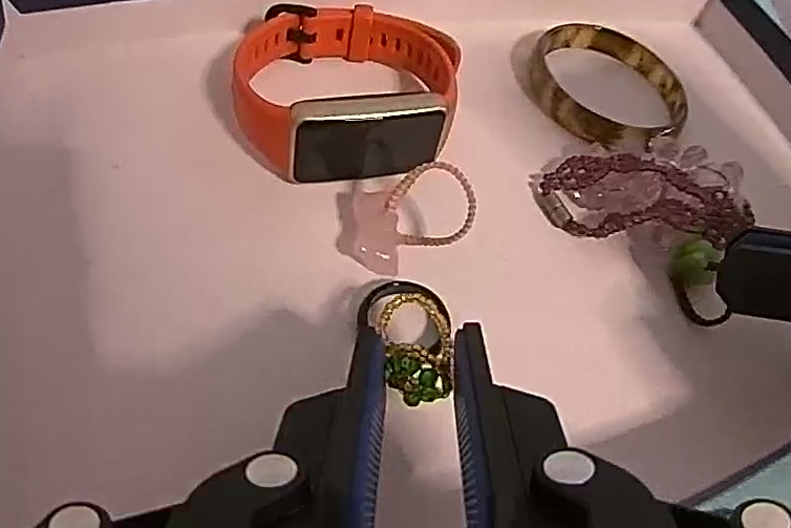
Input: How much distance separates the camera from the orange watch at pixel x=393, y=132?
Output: 0.170 meters
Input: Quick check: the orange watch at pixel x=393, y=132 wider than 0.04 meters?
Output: Yes
